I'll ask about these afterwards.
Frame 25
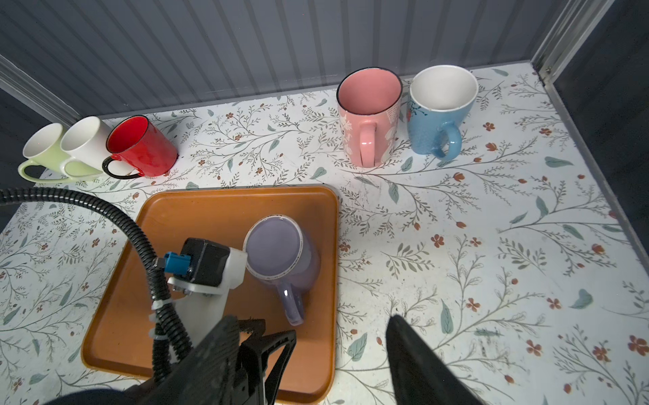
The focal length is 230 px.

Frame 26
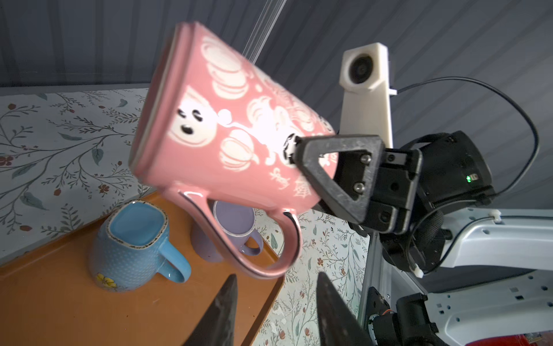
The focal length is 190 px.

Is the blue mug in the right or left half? left
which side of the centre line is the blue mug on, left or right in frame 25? right
